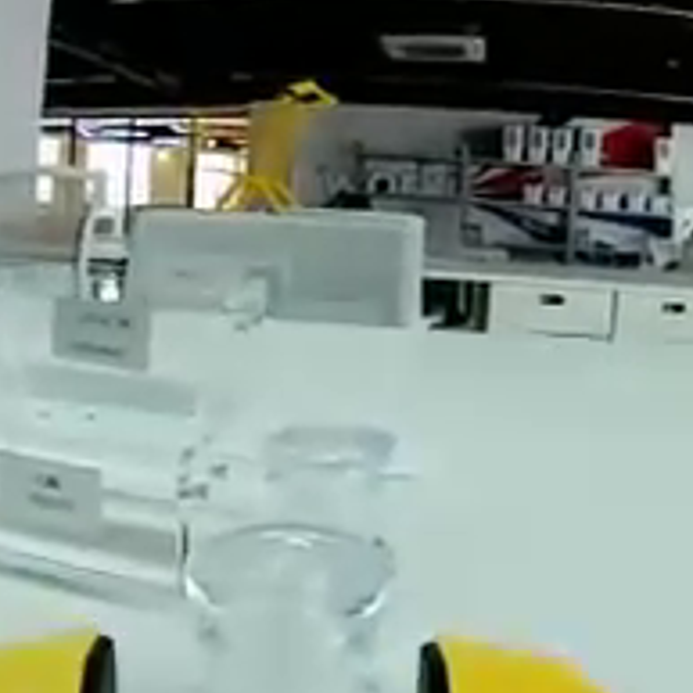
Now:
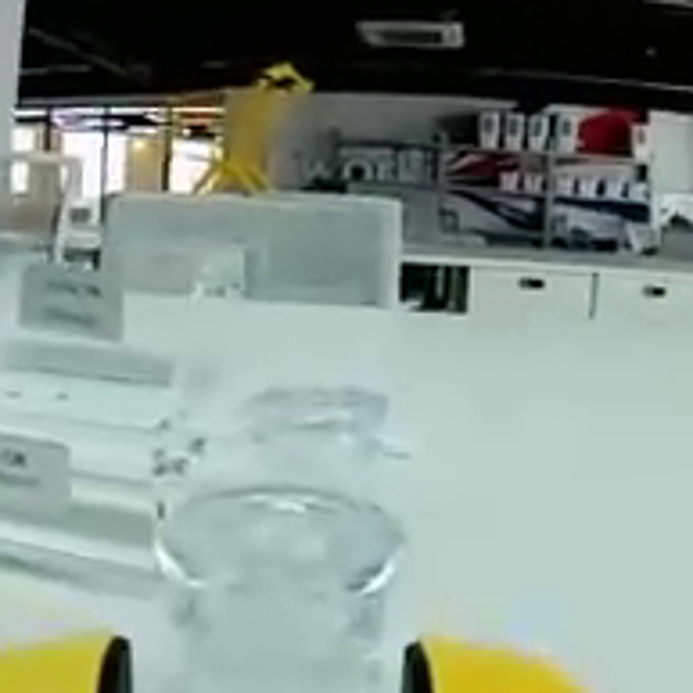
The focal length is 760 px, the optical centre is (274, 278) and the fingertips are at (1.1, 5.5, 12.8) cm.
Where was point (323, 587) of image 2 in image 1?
[326, 611]
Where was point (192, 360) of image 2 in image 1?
[215, 389]
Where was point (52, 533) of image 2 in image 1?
[84, 551]
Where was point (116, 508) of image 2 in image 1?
[144, 527]
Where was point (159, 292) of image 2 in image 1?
[184, 308]
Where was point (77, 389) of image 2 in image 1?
[105, 411]
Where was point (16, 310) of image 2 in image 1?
[48, 341]
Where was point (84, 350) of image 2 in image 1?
[112, 377]
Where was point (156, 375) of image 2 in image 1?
[181, 402]
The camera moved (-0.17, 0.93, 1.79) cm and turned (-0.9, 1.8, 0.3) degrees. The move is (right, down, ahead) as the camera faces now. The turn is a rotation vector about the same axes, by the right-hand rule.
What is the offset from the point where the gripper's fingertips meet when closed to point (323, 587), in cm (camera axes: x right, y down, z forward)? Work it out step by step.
Match in image 1: (326, 611)
Lens distortion: too large to triangulate
Depth by eye ≈ 10.8 cm
Right of the camera ≈ 0.7 cm
Down from the camera ≈ 4.7 cm
From the fingertips = (right, down, depth) − fingertips = (0.7, 4.7, 10.8) − (1.1, 5.5, 12.8) = (-0.4, -0.8, -2.0) cm
If I closed now, would that point be between the fingertips? yes
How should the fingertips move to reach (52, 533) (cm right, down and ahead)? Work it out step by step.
Match in image 1: (84, 551)
Lens distortion: too large to triangulate
Depth by eye ≈ 27.8 cm
Right of the camera ≈ -8.8 cm
Down from the camera ≈ 10.0 cm
From the fingertips = (right, down, depth) − fingertips = (-8.8, 10.0, 27.8) − (1.1, 5.5, 12.8) = (-9.9, 4.5, 15.0) cm
If I closed now, would that point be between the fingertips? no
